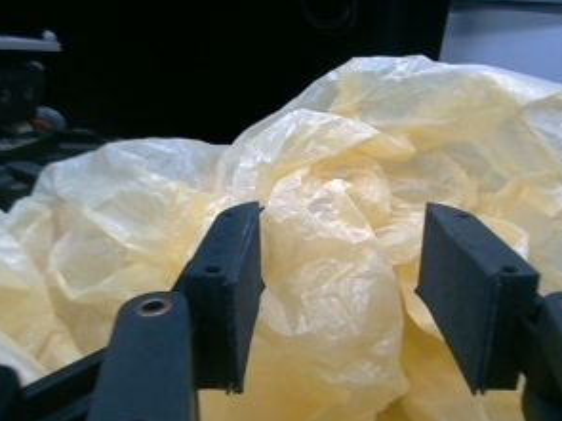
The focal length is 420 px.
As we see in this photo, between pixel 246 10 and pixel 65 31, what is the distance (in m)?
0.521

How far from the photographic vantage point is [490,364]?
0.073 m

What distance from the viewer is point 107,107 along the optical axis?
124.4cm

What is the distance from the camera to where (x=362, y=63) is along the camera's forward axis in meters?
0.167

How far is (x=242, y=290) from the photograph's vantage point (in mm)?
80

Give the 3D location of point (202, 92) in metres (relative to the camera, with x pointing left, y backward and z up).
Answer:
(0.254, -1.370, 0.387)

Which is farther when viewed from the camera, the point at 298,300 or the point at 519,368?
the point at 298,300

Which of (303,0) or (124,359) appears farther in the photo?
(303,0)

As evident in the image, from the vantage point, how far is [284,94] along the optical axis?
152.9 centimetres

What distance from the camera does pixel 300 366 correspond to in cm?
9.2

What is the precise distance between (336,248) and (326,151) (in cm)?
4.2

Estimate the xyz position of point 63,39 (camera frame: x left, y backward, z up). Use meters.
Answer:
(0.562, -1.104, 0.446)

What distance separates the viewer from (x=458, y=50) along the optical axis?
1557 mm

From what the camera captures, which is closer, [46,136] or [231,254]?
[231,254]

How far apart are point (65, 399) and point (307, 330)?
0.157 feet

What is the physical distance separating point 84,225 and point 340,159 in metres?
0.080

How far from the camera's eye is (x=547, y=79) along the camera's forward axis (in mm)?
1301

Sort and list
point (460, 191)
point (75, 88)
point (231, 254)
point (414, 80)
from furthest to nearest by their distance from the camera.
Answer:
point (75, 88), point (414, 80), point (460, 191), point (231, 254)

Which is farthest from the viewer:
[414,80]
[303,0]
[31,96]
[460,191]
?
[303,0]

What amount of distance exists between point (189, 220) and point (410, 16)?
1499 mm

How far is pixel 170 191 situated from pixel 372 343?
0.077 meters

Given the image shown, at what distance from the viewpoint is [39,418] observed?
63 mm

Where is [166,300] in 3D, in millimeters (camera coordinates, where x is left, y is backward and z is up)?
(19, -71, -15)
